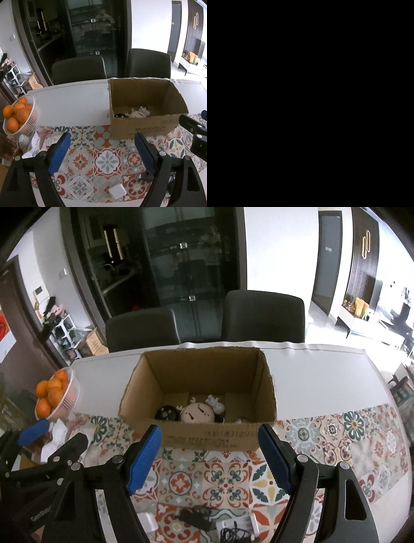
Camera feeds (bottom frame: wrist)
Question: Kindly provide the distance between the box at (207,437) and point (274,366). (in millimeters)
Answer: 319 millimeters

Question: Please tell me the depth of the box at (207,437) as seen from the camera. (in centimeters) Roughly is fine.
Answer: 24 centimeters

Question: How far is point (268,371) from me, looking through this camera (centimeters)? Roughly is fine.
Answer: 24 centimeters

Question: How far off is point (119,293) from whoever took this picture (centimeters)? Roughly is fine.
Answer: 166 centimeters

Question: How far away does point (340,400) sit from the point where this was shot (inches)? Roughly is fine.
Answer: 14 inches

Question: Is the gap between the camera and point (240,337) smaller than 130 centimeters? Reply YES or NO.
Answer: YES

